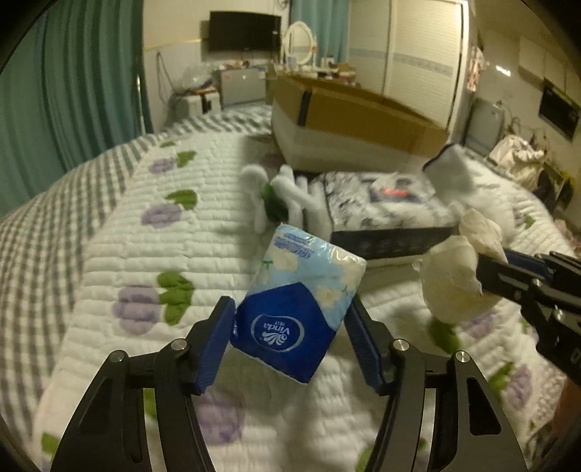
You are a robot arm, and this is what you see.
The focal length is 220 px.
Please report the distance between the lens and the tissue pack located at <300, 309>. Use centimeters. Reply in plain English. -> Maybe 10.2 centimeters.
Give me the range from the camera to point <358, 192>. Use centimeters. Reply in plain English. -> Close to 15.5 centimeters.
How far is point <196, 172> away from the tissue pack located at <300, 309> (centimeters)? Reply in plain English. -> About 22.4 centimeters.
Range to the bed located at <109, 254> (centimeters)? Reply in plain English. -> It's roughly 16.2 centimeters from the lens.
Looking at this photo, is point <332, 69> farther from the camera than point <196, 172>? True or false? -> true
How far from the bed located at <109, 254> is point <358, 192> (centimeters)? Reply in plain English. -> ~22.6 centimeters
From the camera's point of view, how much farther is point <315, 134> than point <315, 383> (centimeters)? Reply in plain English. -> My estimate is 7.8 centimeters.
